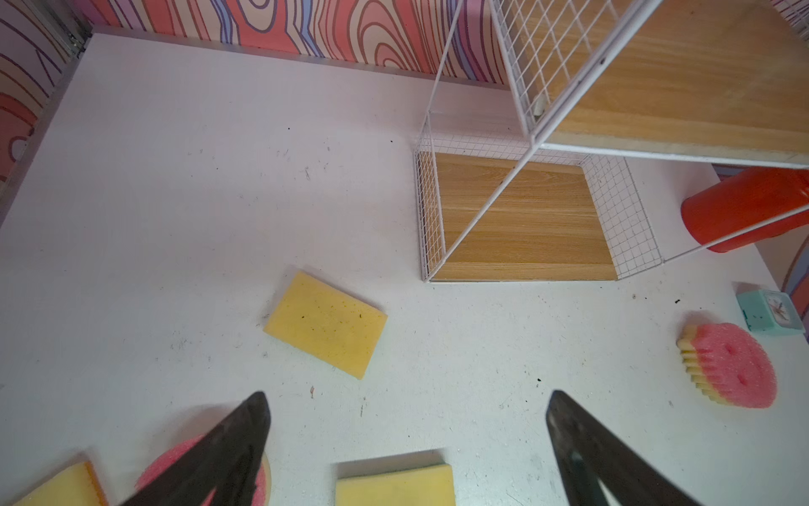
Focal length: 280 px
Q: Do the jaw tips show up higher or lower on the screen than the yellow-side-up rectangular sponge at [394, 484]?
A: higher
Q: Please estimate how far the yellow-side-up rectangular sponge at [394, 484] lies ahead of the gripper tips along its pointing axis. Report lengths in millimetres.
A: 82 millimetres
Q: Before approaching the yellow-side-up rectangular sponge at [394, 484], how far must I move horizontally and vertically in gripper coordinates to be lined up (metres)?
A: 0.01 metres left / 0.22 metres down
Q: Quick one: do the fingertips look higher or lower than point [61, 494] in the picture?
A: higher
